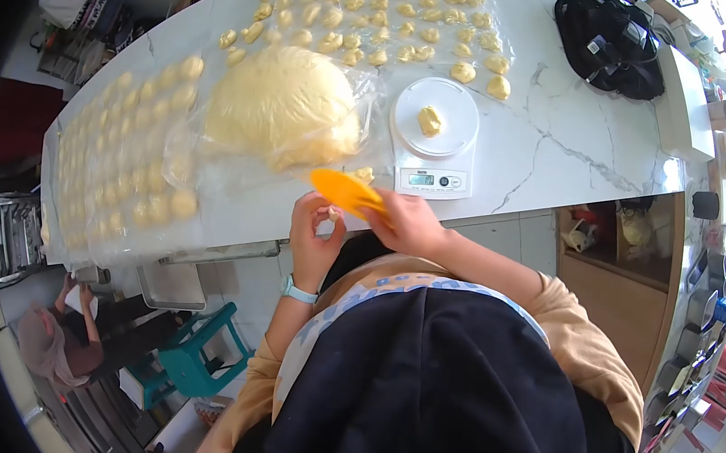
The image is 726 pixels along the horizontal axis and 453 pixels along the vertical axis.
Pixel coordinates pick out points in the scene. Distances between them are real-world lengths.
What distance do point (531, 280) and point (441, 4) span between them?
498 millimetres

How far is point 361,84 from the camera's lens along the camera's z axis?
396mm

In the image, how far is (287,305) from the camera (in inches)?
15.12

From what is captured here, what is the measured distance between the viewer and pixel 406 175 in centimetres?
41.1

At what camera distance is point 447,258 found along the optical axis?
345mm

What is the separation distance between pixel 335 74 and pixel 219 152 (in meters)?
0.227

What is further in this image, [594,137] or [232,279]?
[232,279]

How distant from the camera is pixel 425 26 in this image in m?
0.389

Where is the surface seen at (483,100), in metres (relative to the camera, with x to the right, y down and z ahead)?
(0.196, -0.214, 0.400)

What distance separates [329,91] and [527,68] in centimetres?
35.8

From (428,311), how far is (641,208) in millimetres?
1052

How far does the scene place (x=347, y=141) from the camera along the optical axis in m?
0.375

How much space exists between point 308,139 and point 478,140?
0.888ft

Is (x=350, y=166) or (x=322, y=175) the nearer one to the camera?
(x=322, y=175)

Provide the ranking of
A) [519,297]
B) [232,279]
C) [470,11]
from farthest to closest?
[232,279], [470,11], [519,297]

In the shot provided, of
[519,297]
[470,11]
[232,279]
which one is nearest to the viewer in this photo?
[519,297]

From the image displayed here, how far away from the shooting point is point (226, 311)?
1279mm

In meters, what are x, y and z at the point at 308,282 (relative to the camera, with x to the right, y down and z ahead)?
(-0.078, 0.079, 0.387)

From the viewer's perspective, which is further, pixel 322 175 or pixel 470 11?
pixel 470 11

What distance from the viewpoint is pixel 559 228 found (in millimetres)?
1149

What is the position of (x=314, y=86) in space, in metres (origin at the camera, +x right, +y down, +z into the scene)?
(-0.075, -0.202, 0.365)

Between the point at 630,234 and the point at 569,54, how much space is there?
791mm

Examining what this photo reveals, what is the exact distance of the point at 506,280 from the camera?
0.319 m
